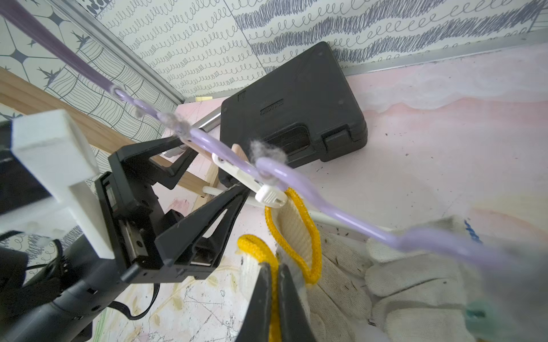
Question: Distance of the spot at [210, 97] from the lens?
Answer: 23.5 inches, roughly.

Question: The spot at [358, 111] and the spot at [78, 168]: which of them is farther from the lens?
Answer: The spot at [358, 111] is deeper.

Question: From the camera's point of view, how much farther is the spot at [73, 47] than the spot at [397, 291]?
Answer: 10.9 inches.

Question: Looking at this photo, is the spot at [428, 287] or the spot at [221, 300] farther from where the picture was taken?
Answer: Probably the spot at [221, 300].

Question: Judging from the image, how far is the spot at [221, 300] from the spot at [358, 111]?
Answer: approx 12.5 inches

